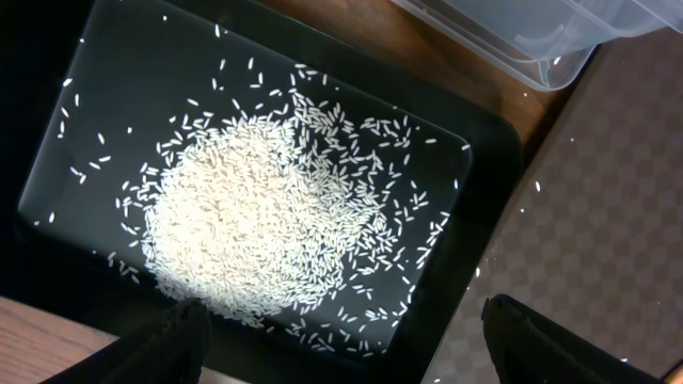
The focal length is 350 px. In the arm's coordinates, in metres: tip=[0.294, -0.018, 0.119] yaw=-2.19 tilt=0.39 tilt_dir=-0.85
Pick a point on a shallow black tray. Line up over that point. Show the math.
Shallow black tray: pixel (56, 278)
Spot straight below the gripper: (324, 230)
Error right in the picture ≈ -0.157 m
Error up in the picture ≈ -0.026 m
Picture right, in the arm's axes = (cos(yaw), sin(yaw)) = (cos(-2.19), sin(-2.19)) = (-0.580, -0.814)
Picture up, in the arm's axes = (-sin(yaw), cos(yaw)) = (0.814, -0.580)
Move = error right × picture right + error up × picture up = -0.157 × (-0.580, -0.814) + (-0.026) × (0.814, -0.580) = (0.070, 0.143) m
New position = tip + move = (0.294, -0.018) + (0.070, 0.143) = (0.364, 0.125) m
Distance to move = √(0.070² + 0.143²) = 0.159 m
Lined up before moving (within 0.02 m)? 0.159 ≥ 0.02, so no
